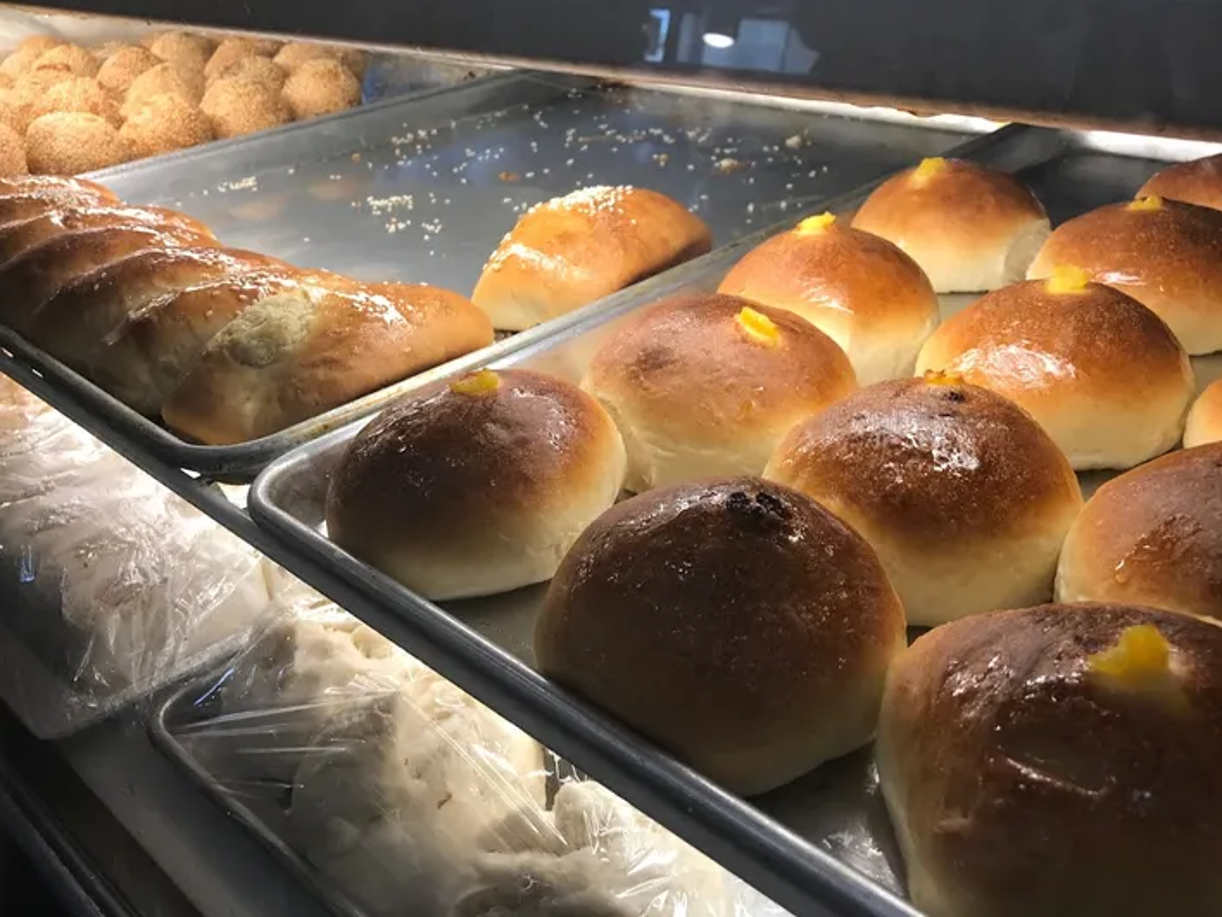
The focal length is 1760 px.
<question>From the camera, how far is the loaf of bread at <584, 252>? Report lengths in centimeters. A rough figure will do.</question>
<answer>78 cm.</answer>
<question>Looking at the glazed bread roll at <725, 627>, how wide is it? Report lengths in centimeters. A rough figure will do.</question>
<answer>10 cm.</answer>
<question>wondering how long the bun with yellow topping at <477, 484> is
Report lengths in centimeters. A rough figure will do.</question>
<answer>10 cm.</answer>
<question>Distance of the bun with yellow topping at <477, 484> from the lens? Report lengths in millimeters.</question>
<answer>577 mm.</answer>
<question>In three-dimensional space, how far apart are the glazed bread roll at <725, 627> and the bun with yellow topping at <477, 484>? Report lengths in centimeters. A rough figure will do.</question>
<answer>12 cm.</answer>
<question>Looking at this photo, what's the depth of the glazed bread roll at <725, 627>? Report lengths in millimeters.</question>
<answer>493 mm.</answer>
